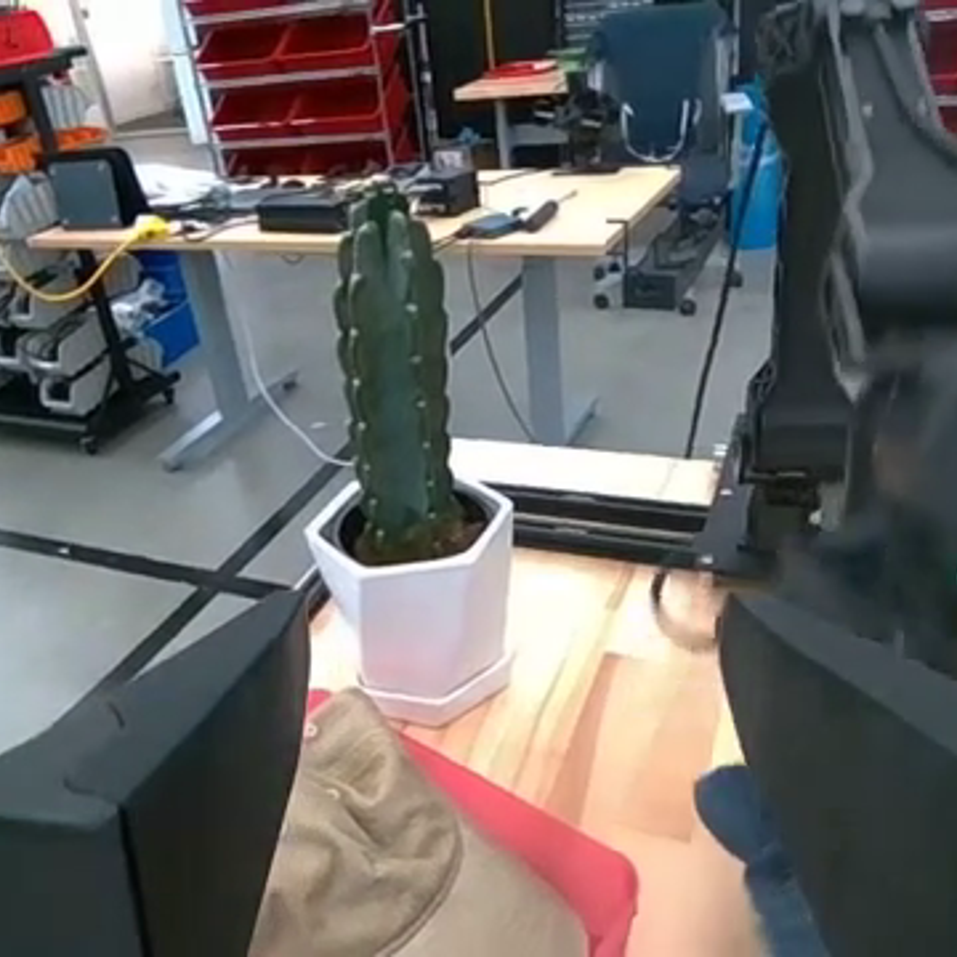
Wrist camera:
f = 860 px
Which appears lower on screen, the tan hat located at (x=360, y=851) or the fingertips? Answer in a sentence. The tan hat located at (x=360, y=851) is lower in the picture.
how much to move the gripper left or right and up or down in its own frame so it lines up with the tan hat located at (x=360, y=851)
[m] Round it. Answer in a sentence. To line the gripper up with the tan hat located at (x=360, y=851) in its own frame, it should move 0.05 meters to the left and 0.25 meters down.
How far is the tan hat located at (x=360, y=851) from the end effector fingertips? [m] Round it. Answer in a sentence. Distance from the claw tips to the tan hat located at (x=360, y=851) is estimated at 0.34 meters.
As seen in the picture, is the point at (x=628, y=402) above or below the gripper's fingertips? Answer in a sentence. The point at (x=628, y=402) appears above the gripper's fingertips in the picture.
